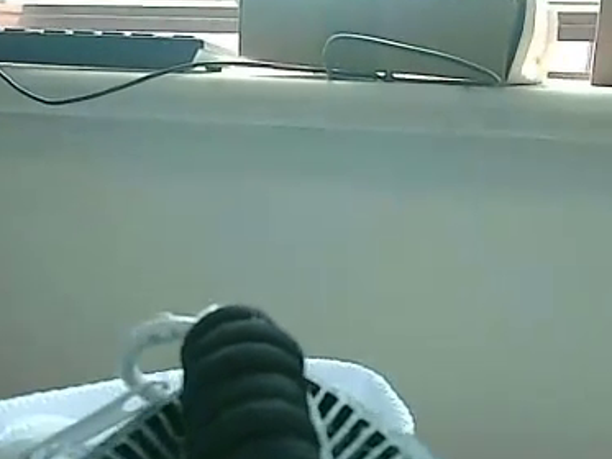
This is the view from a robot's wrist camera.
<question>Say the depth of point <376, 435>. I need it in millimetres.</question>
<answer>107 millimetres</answer>
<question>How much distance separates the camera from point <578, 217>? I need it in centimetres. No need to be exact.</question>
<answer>45 centimetres</answer>
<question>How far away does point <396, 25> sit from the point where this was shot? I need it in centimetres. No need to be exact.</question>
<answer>44 centimetres</answer>
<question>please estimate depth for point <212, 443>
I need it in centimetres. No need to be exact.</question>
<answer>10 centimetres</answer>
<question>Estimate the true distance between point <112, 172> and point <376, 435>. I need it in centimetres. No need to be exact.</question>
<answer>42 centimetres</answer>
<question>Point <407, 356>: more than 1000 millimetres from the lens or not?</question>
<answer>Nope</answer>
